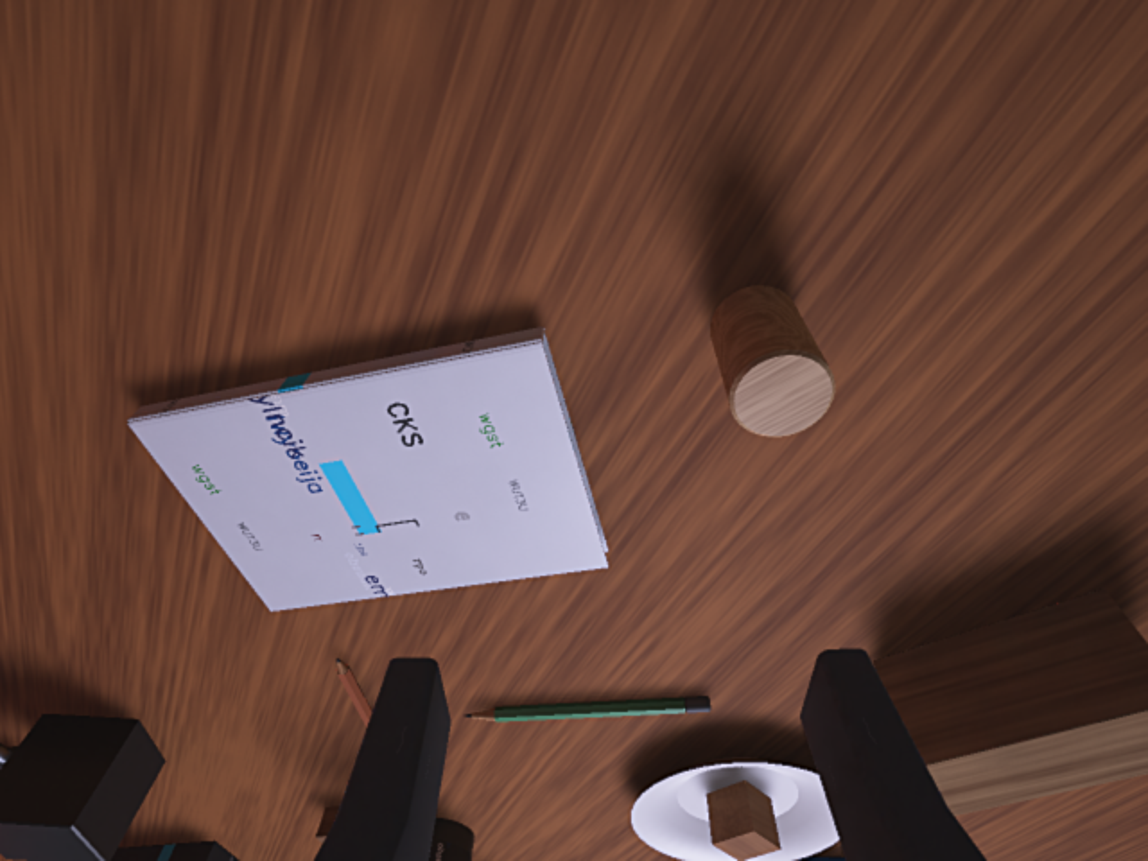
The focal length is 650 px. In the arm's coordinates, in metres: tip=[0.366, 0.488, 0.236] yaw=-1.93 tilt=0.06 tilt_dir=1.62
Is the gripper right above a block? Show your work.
Block: at (74, 788)
Spot straight below the gripper: (618, 344)
Error right in the picture ≈ -0.316 m
Error up in the picture ≈ -0.273 m
Picture right, in the arm's axes = (cos(yaw), sin(yaw)) = (cos(-1.93), sin(-1.93)) = (-0.352, -0.936)
Picture up, in the arm's axes = (-sin(yaw), cos(yaw)) = (0.936, -0.352)
Move = error right × picture right + error up × picture up = -0.316 × (-0.352, -0.936) + (-0.273) × (0.936, -0.352) = (-0.144, 0.392) m
Target = tip + move = (0.366, 0.488) + (-0.144, 0.392) = (0.222, 0.880) m
Distance to move = √((-0.144)² + 0.392²) = 0.418 m
Lined up (within 0.02 m)? 0.418 ≥ 0.02, so no
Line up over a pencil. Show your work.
Pencil: at (596, 709)
Spot straight below the gripper: (618, 344)
Error right in the picture ≈ -0.008 m
Error up in the picture ≈ -0.237 m
Picture right, in the arm's axes = (cos(yaw), sin(yaw)) = (cos(-1.93), sin(-1.93)) = (-0.352, -0.936)
Picture up, in the arm's axes = (-sin(yaw), cos(yaw)) = (0.936, -0.352)
Move = error right × picture right + error up × picture up = -0.008 × (-0.352, -0.936) + (-0.237) × (0.936, -0.352) = (-0.219, 0.091) m
Target = tip + move = (0.366, 0.488) + (-0.219, 0.091) = (0.147, 0.579) m
Distance to move = √((-0.219)² + 0.091²) = 0.237 m
Lined up before moving (within 0.02 m)? 0.237 ≥ 0.02, so no
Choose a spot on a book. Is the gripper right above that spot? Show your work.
Book: at (388, 474)
Spot straight below the gripper: (618, 344)
Error right in the picture ≈ -0.096 m
Error up in the picture ≈ -0.056 m
Picture right, in the arm's axes = (cos(yaw), sin(yaw)) = (cos(-1.93), sin(-1.93)) = (-0.352, -0.936)
Picture up, in the arm's axes = (-sin(yaw), cos(yaw)) = (0.936, -0.352)
Move = error right × picture right + error up × picture up = -0.096 × (-0.352, -0.936) + (-0.056) × (0.936, -0.352) = (-0.019, 0.110) m
Target = tip + move = (0.366, 0.488) + (-0.019, 0.110) = (0.347, 0.598) m
Distance to move = √((-0.019)² + 0.110²) = 0.112 m
Lined up (within 0.02 m)? 0.112 ≥ 0.02, so no
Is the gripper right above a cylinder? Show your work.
Cylinder: at (770, 363)
Spot straight below the gripper: (618, 344)
Error right in the picture ≈ 0.045 m
Error up in the picture ≈ 0.020 m (measured in the arm's xy plane; from this camera angle, the point appears below the landing spot)
Picture right, in the arm's axes = (cos(yaw), sin(yaw)) = (cos(-1.93), sin(-1.93)) = (-0.352, -0.936)
Picture up, in the arm's axes = (-sin(yaw), cos(yaw)) = (0.936, -0.352)
Move = error right × picture right + error up × picture up = 0.045 × (-0.352, -0.936) + 0.020 × (0.936, -0.352) = (0.003, -0.049) m
Target = tip + move = (0.366, 0.488) + (0.003, -0.049) = (0.369, 0.439) m
Distance to move = √(0.003² + (-0.049)²) = 0.049 m
Lined up (within 0.02 m)? 0.049 ≥ 0.02, so no
